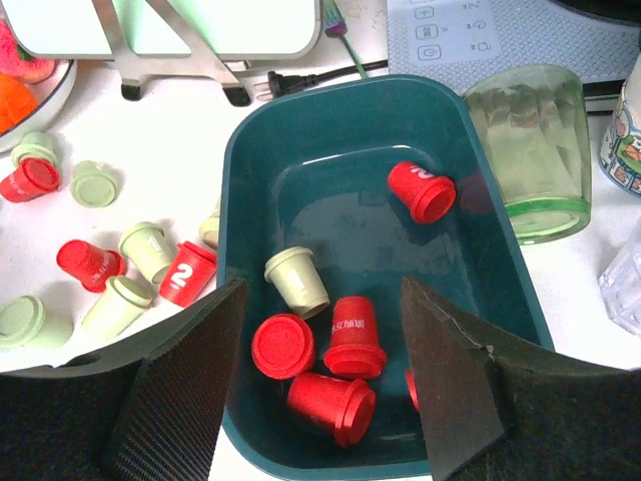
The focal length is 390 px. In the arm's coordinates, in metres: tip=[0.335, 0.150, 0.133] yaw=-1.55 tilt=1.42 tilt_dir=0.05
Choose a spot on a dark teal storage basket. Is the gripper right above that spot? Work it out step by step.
Dark teal storage basket: at (310, 159)
Where the gripper would land: (347, 354)
Offset right in the image ≈ -0.027 m
Offset up in the image ≈ 0.167 m
Image right, in the arm's axes = (cos(yaw), sin(yaw)) = (cos(-1.55), sin(-1.55)) = (0.021, -1.000)
Image up, in the arm's axes = (-sin(yaw), cos(yaw)) = (1.000, 0.021)
Move = offset right · image right + offset up · image up = -0.027 · (0.021, -1.000) + 0.167 · (1.000, 0.021) = (0.166, 0.031) m
New position = tip + move = (0.335, 0.150) + (0.166, 0.031) = (0.501, 0.181) m
Length of the move = √(0.166² + 0.031²) = 0.169 m
Lined up (within 0.02 m)? 0.169 ≥ 0.02, so no
